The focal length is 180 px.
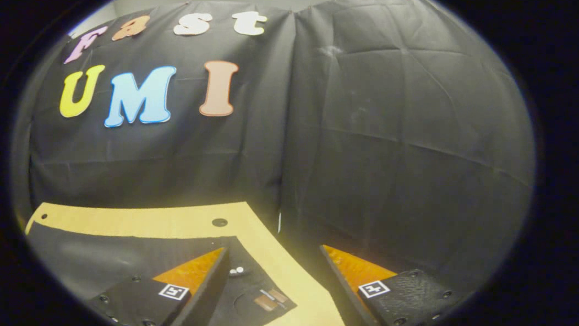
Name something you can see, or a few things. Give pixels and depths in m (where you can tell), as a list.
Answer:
- small tan label [271,299]: 0.233 m
- jeans [103,252]
- table [140,221]: 0.416 m

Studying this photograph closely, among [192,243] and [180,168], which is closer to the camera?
[192,243]

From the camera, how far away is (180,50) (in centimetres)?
58.1

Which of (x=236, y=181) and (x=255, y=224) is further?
(x=236, y=181)

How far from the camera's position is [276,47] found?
88.5cm

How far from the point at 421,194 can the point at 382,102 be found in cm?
37.3

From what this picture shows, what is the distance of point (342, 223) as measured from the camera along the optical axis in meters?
0.60

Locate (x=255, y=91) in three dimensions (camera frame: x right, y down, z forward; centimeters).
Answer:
(-17.2, -43.5, 85.7)

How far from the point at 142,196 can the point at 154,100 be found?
49.8cm

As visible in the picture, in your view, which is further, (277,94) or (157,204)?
(277,94)

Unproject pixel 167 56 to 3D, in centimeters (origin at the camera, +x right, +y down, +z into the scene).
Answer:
(-57.2, -60.1, 54.8)

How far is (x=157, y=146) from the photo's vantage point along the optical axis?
605 millimetres

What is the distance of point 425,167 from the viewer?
1.388 feet

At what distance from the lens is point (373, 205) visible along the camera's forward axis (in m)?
0.54

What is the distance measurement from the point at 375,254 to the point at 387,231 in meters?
0.11

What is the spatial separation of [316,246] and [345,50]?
1007 mm

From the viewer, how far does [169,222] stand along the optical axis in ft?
1.53

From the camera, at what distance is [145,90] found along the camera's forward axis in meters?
0.53
